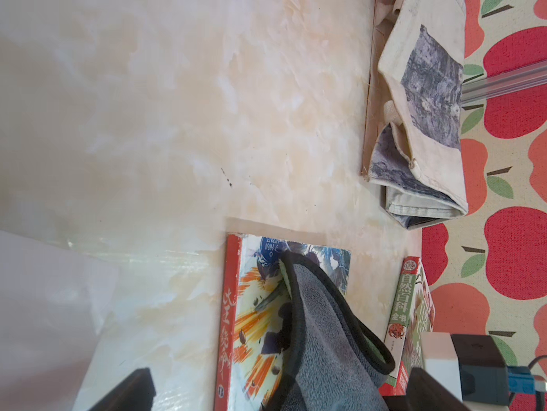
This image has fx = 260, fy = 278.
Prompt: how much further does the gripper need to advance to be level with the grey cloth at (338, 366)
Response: 7.0 centimetres

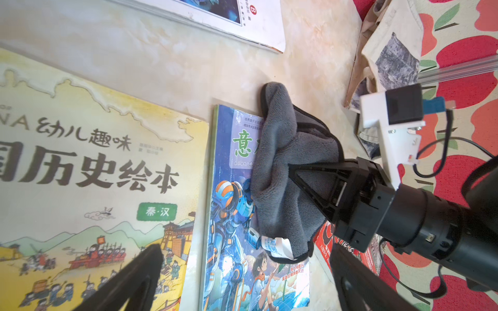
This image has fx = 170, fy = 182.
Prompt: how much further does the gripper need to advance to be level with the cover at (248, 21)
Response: 19.6 centimetres

